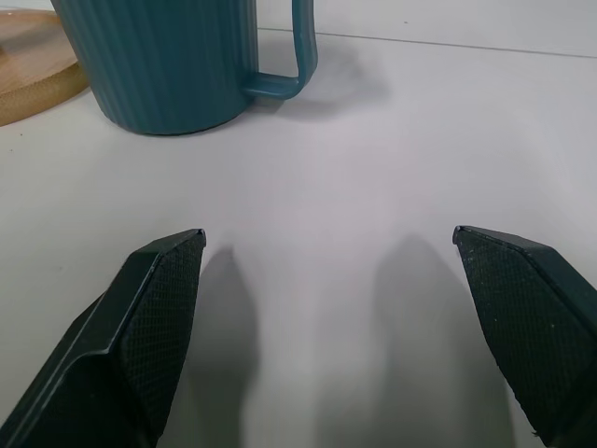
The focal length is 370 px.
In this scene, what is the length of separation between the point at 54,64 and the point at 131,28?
0.319 feet

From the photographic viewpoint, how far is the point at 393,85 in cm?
19.5

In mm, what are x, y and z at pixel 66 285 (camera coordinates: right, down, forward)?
(-69, 19, 111)

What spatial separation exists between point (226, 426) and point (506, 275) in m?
0.070

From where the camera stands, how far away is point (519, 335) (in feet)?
0.236

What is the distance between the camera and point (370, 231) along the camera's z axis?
0.408ft

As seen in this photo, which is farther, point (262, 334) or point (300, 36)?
point (300, 36)

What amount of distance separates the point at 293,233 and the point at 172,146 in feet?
0.247

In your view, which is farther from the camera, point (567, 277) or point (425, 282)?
point (425, 282)

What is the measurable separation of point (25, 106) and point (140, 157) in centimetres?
6.6

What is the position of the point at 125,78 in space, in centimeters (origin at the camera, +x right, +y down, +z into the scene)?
(-6.4, -5.5, 13.9)

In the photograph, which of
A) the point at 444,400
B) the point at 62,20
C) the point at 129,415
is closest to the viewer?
the point at 129,415

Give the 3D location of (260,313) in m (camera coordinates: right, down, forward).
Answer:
(-0.009, 0.025, 0.104)

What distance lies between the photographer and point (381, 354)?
0.095 meters

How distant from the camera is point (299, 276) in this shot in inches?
4.41

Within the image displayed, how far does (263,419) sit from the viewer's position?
85mm

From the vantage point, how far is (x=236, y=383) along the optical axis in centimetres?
9.1

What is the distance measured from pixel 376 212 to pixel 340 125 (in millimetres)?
57

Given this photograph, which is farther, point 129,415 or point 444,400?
point 444,400

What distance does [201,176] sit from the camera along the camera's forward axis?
0.146 meters

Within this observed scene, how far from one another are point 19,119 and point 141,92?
0.074 m

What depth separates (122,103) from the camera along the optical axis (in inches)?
5.88

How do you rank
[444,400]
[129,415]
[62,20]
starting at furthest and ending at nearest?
[62,20]
[444,400]
[129,415]
